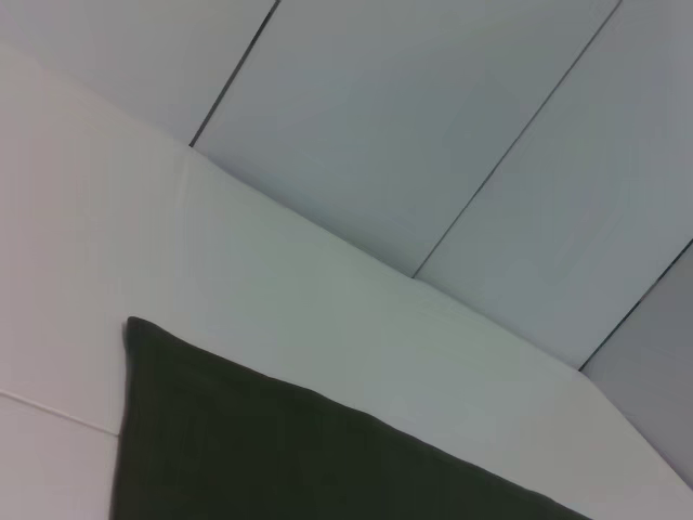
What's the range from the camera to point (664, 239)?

102.0 cm

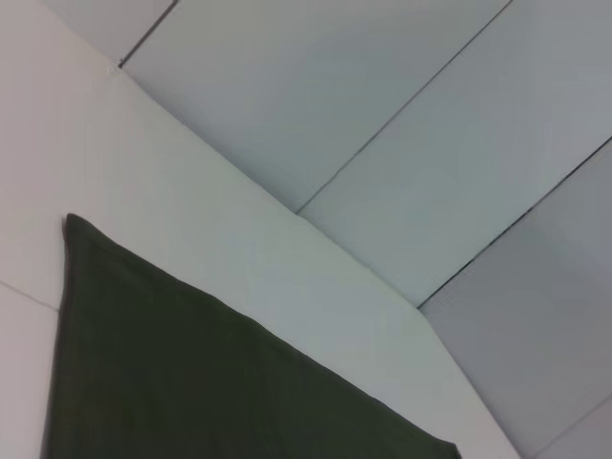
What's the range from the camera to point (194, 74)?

86.0 cm

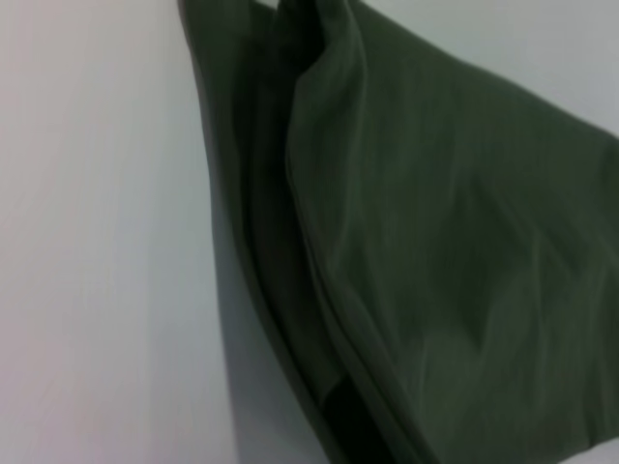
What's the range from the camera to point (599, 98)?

51.1 cm

